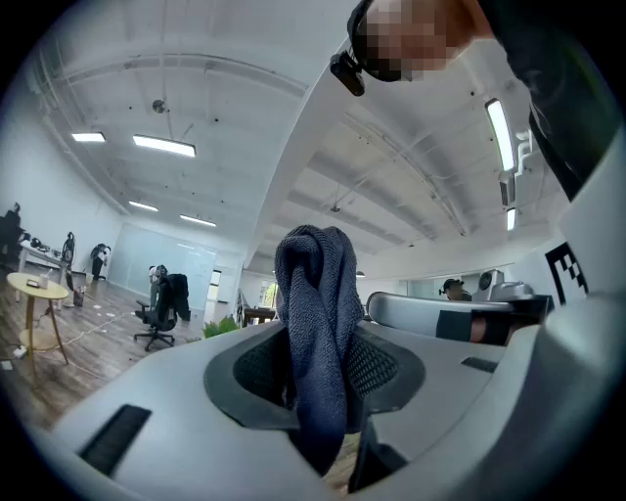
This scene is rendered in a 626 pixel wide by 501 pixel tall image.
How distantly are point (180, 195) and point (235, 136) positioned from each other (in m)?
3.281

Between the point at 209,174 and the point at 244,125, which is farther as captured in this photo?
the point at 209,174

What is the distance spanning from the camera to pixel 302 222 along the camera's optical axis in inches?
197.48

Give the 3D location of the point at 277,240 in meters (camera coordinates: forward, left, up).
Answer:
(6.130, 1.479, 0.387)

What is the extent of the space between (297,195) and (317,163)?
1290 mm

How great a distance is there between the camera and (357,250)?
257.90 inches

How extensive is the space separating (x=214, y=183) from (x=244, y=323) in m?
3.753

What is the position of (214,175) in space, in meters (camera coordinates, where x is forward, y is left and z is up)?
(3.015, 2.376, 1.798)

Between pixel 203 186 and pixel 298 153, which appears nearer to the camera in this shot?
pixel 298 153

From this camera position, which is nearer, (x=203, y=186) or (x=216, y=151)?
(x=216, y=151)

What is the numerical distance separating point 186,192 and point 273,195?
14.062 feet

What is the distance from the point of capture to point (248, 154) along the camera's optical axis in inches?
96.66

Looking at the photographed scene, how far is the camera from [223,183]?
331.2 cm

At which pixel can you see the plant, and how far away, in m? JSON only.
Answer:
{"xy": [222, 328], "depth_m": 0.535}

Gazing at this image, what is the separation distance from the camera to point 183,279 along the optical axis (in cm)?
166.7

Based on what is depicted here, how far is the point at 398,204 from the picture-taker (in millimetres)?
3376

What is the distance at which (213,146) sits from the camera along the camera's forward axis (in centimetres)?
221.4

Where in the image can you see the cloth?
(318,324)

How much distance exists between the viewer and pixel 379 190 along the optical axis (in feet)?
9.888
